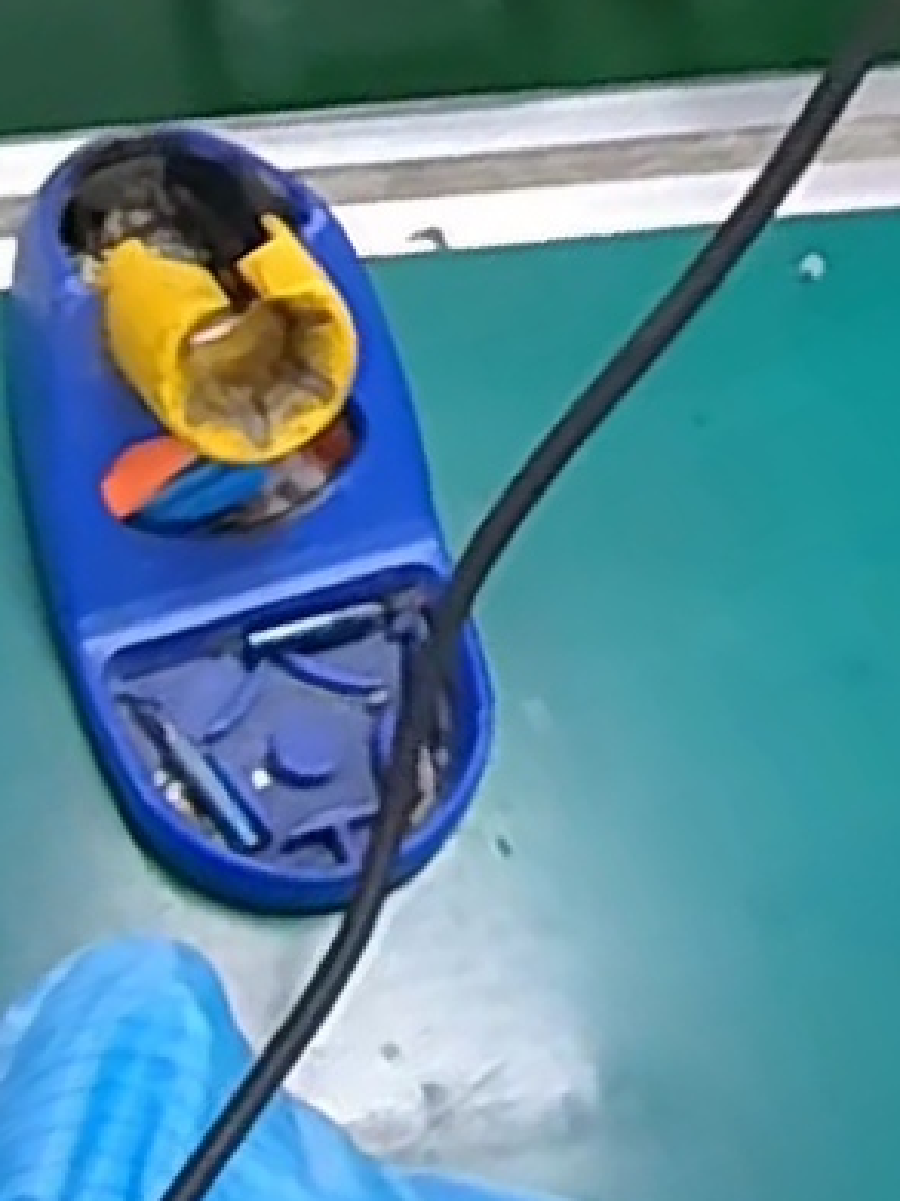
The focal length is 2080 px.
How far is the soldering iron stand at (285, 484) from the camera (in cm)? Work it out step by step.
Opposite edges: (117, 132), (335, 911)
Physical size ≈ 15.3 cm
Size in the image = √((335 − 117)² + (911 − 132)²) = 809 px
Distance from the camera = focal length × physical size / size in the image = 2080 × 15.3 / 809 = 39.3 cm
